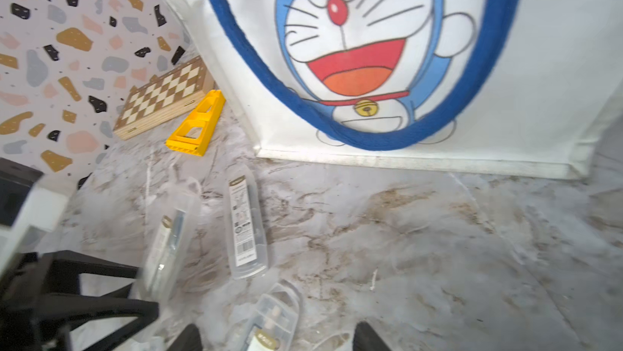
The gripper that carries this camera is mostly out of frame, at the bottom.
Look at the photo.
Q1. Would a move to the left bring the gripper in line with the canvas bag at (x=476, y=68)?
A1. no

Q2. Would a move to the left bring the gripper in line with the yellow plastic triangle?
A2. yes

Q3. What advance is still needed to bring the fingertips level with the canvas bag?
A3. approx. 0.078 m

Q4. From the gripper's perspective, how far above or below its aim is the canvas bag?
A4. up: 0.082 m

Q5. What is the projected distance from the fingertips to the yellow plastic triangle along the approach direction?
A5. approx. 0.396 m

